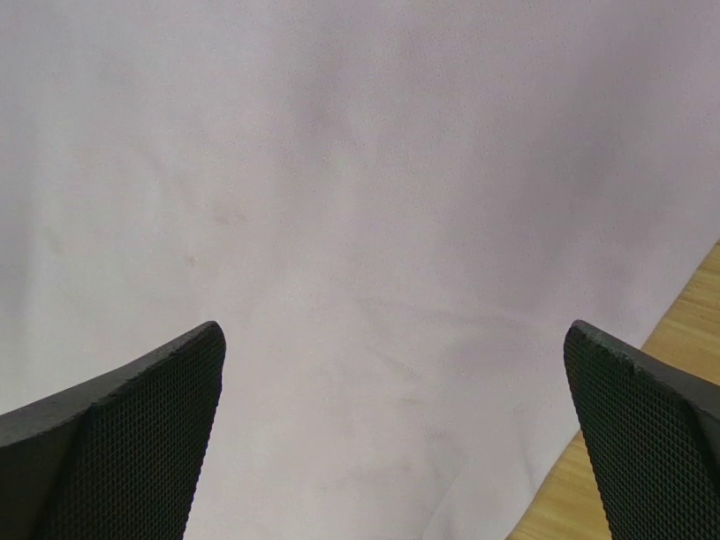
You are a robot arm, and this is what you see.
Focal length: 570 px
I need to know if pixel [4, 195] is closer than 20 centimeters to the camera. no
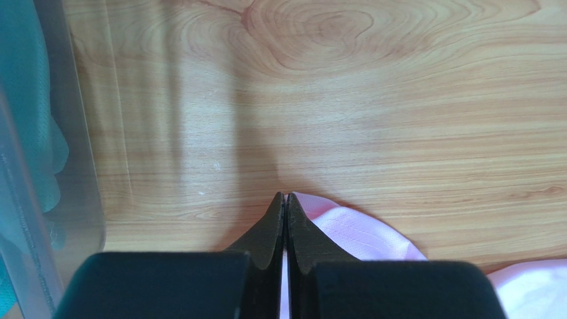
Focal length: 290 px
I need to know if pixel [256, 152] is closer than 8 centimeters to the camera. no
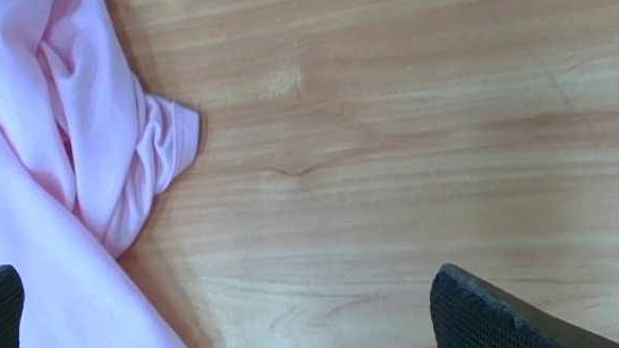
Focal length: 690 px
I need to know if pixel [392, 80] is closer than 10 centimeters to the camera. no
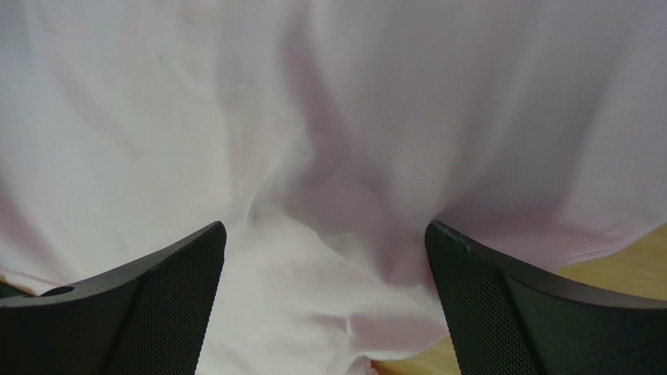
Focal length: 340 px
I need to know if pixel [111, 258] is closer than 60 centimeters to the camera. yes
